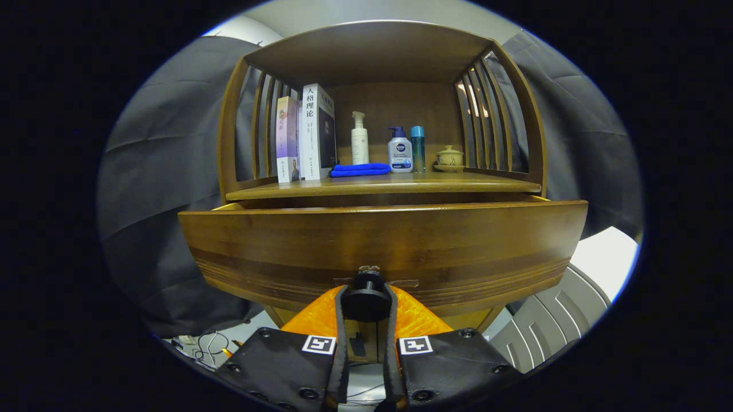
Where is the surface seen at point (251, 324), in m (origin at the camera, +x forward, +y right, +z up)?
(0.704, -0.678, -0.715)

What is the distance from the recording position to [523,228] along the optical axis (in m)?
0.129

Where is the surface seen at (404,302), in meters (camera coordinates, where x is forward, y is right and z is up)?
(0.109, 0.022, -0.067)

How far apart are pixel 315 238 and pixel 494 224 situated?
0.149 metres

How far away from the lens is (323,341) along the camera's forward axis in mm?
63

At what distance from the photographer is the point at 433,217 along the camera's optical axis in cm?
13.5

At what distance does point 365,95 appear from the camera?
489 mm

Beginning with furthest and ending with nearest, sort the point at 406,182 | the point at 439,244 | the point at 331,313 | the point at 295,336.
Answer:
1. the point at 406,182
2. the point at 439,244
3. the point at 331,313
4. the point at 295,336

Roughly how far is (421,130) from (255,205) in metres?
0.424

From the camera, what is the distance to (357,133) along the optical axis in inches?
17.23

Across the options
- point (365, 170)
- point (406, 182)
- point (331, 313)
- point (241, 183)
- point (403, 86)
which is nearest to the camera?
point (331, 313)

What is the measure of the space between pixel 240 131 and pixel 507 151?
1.031 m

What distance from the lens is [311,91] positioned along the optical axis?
0.321m

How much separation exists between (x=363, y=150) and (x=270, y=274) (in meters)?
0.392

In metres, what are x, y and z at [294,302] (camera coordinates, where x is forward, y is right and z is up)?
(0.172, -0.085, -0.113)

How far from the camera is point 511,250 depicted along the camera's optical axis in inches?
5.35

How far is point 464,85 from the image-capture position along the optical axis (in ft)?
1.202

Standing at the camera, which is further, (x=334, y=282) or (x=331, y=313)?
(x=334, y=282)

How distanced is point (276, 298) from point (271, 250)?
0.075 metres

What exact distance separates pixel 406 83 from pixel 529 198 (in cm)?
54.5

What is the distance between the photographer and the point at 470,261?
0.466ft

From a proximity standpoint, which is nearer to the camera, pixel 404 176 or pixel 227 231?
pixel 227 231

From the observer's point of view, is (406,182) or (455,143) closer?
(406,182)
